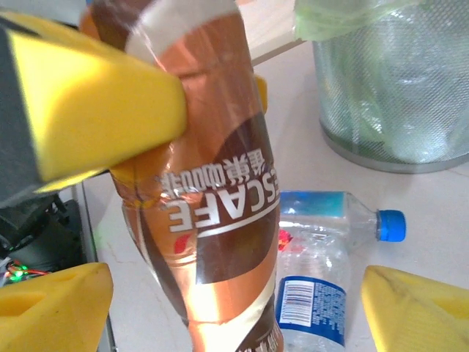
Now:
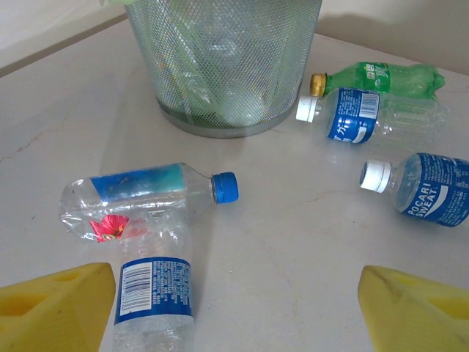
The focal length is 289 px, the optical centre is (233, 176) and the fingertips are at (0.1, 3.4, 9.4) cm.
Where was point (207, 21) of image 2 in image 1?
[402, 56]
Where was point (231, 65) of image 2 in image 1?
[417, 99]
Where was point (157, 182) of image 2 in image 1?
[321, 206]
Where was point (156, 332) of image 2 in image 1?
[313, 350]
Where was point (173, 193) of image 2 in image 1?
[336, 221]
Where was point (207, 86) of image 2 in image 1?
[383, 117]
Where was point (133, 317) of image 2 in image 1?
[293, 328]
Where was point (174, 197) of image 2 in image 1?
[337, 225]
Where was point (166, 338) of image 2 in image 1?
out of view
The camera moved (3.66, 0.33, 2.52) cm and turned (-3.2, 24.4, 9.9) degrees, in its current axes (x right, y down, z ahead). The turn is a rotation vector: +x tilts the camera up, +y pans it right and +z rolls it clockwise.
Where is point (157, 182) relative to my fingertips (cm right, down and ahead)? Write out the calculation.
Same point in image 1: (321, 206)
Lens distortion: small
Without the rotation = (321, 206) rotated by (3.2, -24.4, -9.9) degrees = (198, 184)
Disparity in x = 198 − 157 = 41 px
Pixels from centre = 198 − 233 = -35 px
Depth = (focal length × move right − pixels from centre × move ahead) ÷ disparity = (289 × 3.66 − (-35) × 2.52) ÷ 41 = (1057.74 − (-88.2)) ÷ 41 = 1145.94 ÷ 41 = 27.9 cm
Right of the camera = (x − centre x) × depth ÷ focal length = (157 − 233) × 27.9 ÷ 289 = -7.3 cm
Down from the camera = (y − centre y) × depth ÷ focal length = (182 − 176) × 27.9 ÷ 289 = 0.6 cm
From the fingertips = (right, down, depth) − fingertips = (-7.3, 0.6, 27.9) − (0.1, 3.4, 9.4) = (-7.4, -2.8, 18.5) cm
Between the fingers? no
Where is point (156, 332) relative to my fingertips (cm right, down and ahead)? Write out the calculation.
Same point in image 1: (313, 350)
Lens distortion: small
Without the rotation = (313, 350) rotated by (3.2, -24.4, -9.9) degrees = (213, 317)
Disparity in x = 213 − 156 = 57 px
Pixels from centre = 213 − 233 = -20 px
Depth = (focal length × move right − pixels from centre × move ahead) ÷ disparity = (289 × 3.66 − (-20) × 2.52) ÷ 57 = (1057.74 − (-50.4)) ÷ 57 = 1108.14 ÷ 57 = 19.4 cm
Right of the camera ≈ -5.2 cm
Down from the camera ≈ 10.6 cm
From the fingertips = (right, down, depth) − fingertips = (-5.2, 10.6, 19.4) − (0.1, 3.4, 9.4) = (-5.3, 7.2, 10.0) cm
Between the fingers? no
